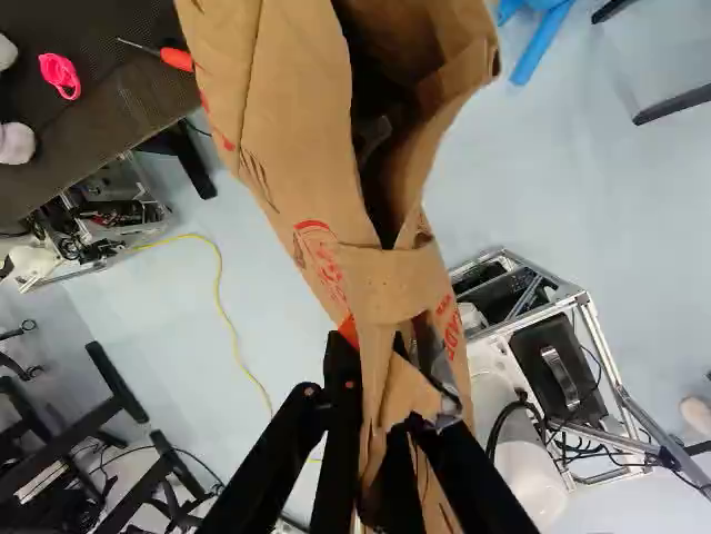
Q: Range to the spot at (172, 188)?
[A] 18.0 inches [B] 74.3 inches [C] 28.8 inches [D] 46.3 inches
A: D
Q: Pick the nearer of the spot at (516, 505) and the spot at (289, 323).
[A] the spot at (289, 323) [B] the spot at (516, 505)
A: B
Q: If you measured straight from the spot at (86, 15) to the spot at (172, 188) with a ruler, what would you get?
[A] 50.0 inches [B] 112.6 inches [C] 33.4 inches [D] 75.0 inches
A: C
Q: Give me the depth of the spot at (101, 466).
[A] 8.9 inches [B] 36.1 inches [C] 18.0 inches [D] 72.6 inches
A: D
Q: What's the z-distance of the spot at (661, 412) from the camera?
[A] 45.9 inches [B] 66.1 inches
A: A
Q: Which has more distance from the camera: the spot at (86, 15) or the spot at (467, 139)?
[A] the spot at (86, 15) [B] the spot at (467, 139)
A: B
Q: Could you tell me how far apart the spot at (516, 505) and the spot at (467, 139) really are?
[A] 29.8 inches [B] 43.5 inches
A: B
